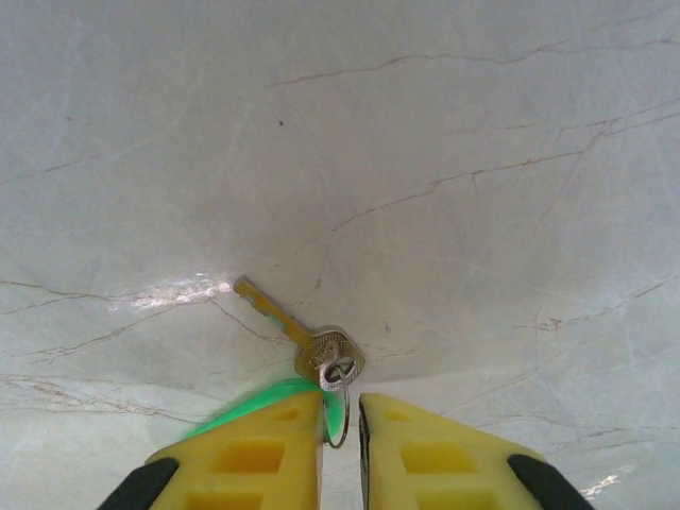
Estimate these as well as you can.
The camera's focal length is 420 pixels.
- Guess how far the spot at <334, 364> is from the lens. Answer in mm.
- 97 mm
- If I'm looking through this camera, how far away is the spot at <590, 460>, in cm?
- 11.7 cm
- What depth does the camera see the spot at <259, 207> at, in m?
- 0.082 m
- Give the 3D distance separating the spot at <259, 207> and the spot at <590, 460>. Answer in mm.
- 115 mm
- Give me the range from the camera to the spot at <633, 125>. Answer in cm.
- 7.7 cm
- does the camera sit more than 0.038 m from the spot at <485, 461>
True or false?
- true
